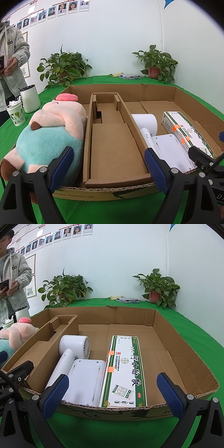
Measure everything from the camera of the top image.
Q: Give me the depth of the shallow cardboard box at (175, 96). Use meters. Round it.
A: About 0.40 meters.
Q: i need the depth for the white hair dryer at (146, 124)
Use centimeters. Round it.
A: About 20 centimeters.
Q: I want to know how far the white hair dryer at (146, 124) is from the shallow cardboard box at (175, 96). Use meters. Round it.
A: About 0.31 meters.
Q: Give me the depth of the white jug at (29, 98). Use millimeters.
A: About 339 millimeters.
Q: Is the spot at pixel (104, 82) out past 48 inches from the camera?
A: No.
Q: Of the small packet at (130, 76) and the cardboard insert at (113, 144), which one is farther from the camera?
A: The small packet.
